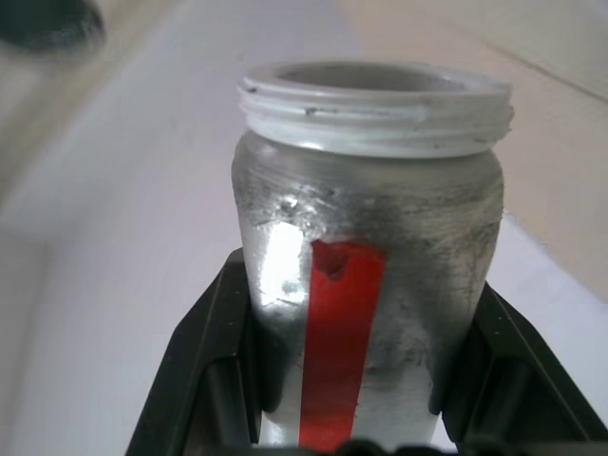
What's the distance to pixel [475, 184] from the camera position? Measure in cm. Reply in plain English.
Depth: 5.5 centimeters.

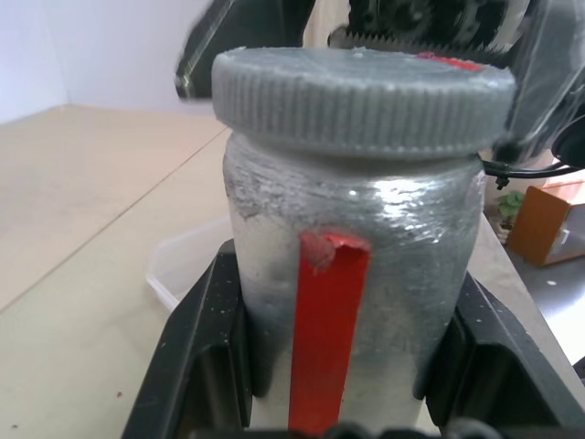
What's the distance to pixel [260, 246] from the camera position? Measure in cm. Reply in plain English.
Depth: 5.8 centimeters.

